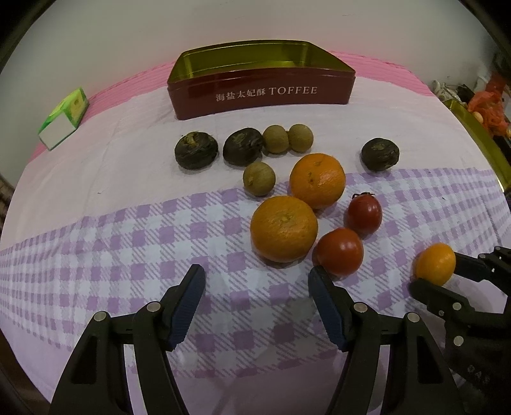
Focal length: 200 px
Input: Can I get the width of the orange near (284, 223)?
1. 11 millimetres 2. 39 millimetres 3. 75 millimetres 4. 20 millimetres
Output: 2.
